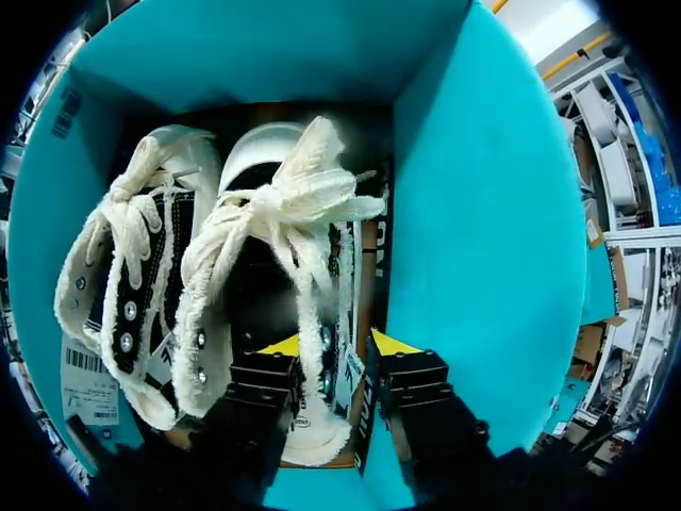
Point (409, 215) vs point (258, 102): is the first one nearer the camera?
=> yes
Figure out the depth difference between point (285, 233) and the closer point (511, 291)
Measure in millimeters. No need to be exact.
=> ~30 mm
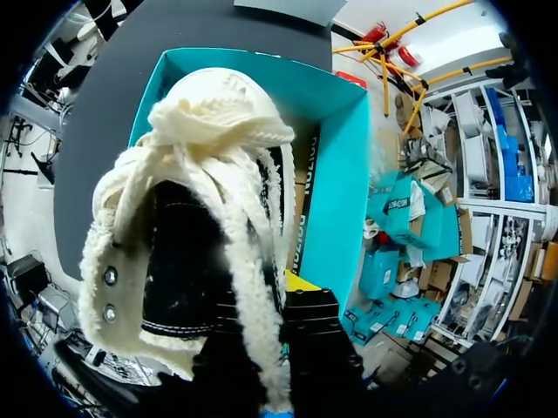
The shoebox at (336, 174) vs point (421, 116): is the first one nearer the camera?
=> yes
